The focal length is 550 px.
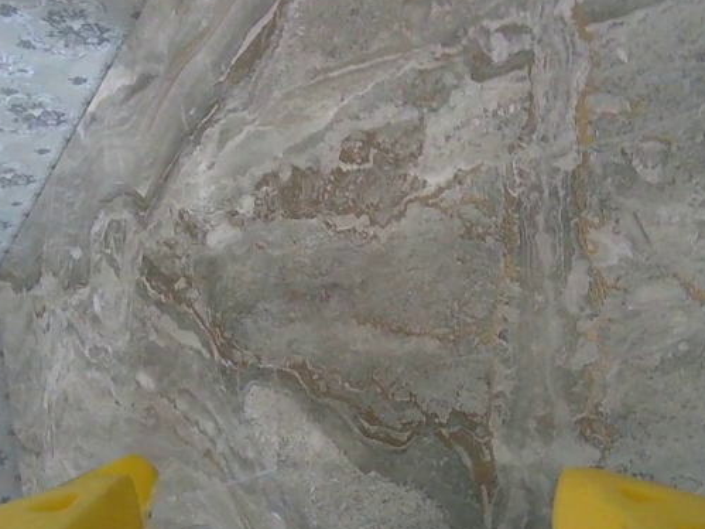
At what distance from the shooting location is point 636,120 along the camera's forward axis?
0.556ft

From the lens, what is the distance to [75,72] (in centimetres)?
45.4

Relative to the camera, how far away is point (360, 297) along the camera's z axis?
0.25m

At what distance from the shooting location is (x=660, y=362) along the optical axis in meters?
0.16

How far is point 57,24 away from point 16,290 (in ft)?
1.32

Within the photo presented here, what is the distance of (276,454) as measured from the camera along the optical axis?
301mm

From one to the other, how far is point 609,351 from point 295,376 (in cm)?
16.2

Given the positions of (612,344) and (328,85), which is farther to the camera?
(328,85)

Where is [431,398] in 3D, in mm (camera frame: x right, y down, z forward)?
(32, 55, 225)

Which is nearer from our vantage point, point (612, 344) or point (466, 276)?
point (612, 344)

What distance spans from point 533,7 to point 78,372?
0.51 meters

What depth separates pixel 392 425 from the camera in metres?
0.24

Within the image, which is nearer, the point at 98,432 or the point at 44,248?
the point at 98,432

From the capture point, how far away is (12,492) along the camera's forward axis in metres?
0.72

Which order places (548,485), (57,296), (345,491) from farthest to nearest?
1. (57,296)
2. (345,491)
3. (548,485)

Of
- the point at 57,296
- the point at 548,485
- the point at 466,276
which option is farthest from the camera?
the point at 57,296

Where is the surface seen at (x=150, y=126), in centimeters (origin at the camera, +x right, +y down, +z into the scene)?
(-14.7, -10.0, 40.1)

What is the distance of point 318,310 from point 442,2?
14.6cm

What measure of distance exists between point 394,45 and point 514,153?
77 millimetres

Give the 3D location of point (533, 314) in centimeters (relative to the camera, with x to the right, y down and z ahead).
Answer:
(6.3, 1.8, 19.3)

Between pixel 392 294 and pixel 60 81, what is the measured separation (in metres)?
0.38

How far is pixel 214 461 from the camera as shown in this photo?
1.143 ft

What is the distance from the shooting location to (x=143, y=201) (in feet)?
1.36
